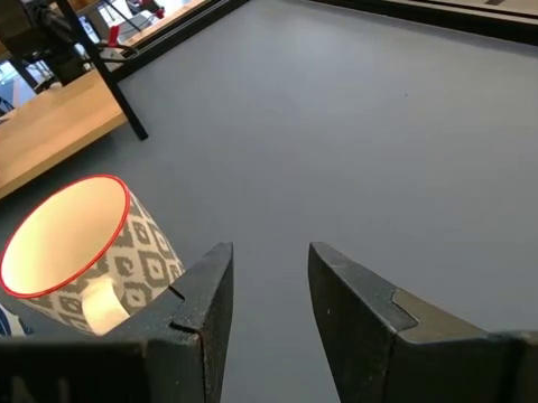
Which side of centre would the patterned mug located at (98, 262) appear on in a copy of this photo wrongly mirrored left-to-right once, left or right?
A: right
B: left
A
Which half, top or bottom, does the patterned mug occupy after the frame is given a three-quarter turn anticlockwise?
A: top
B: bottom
A
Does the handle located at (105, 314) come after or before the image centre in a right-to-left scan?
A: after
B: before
A
